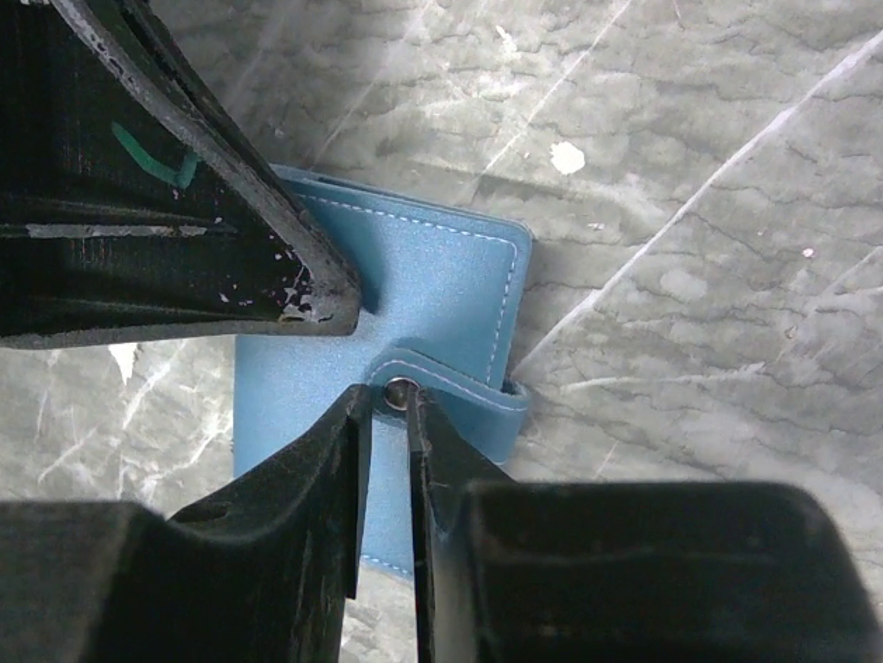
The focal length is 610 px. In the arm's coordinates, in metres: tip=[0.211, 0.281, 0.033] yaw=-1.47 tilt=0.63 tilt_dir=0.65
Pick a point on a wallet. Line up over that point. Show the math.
Wallet: pixel (440, 259)
Going straight down, the gripper lands at: (400, 387)
Offset right in the picture ≈ 0.009 m
Offset up in the picture ≈ 0.033 m
Picture right, in the arm's axes = (cos(yaw), sin(yaw)) = (cos(-1.47), sin(-1.47)) = (0.101, -0.995)
Picture up, in the arm's axes = (-sin(yaw), cos(yaw)) = (0.995, 0.101)
Move = offset right × picture right + offset up × picture up = 0.009 × (0.101, -0.995) + 0.033 × (0.995, 0.101) = (0.034, -0.006) m
Goal = tip + move = (0.211, 0.281) + (0.034, -0.006) = (0.245, 0.275) m
Distance to move = √(0.034² + (-0.006)²) = 0.035 m
Lined up before moving (within 0.02 m)? 0.035 ≥ 0.02, so no
